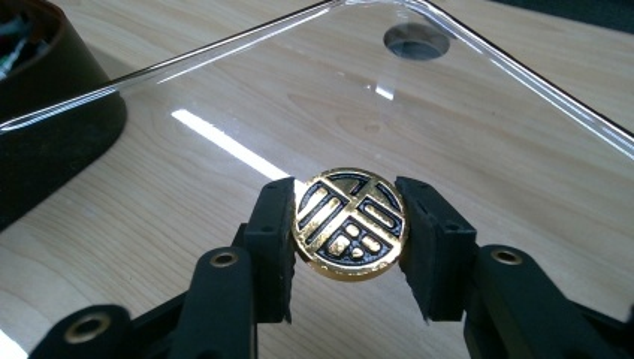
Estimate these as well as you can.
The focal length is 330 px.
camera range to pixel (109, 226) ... 0.171 m.
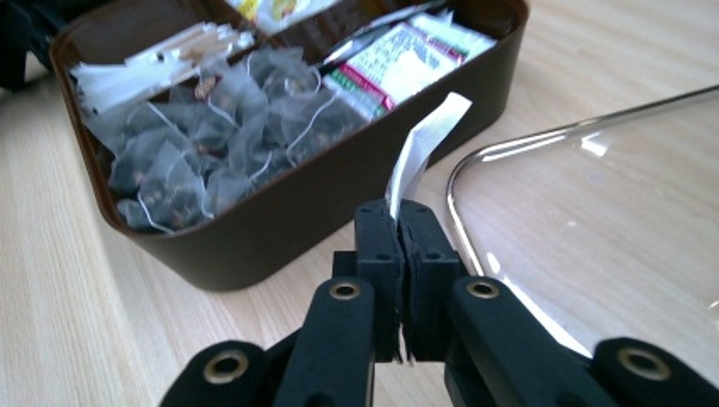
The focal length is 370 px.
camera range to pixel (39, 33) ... 0.277 m.
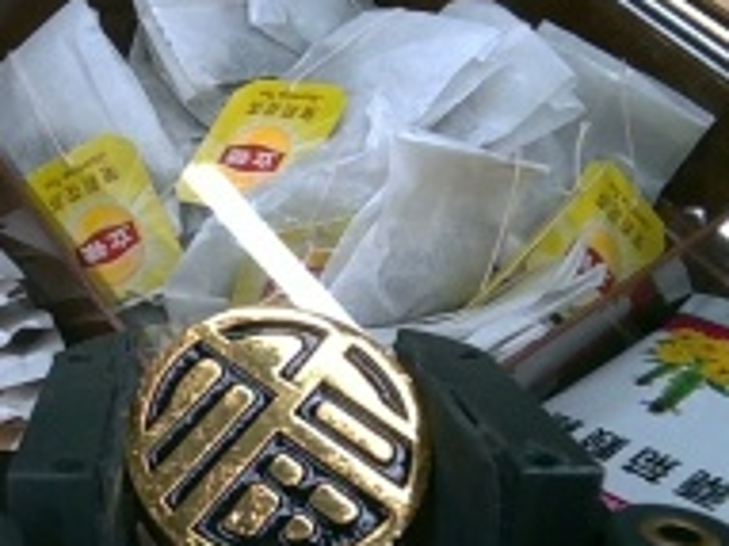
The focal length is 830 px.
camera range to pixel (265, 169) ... 0.156 m.
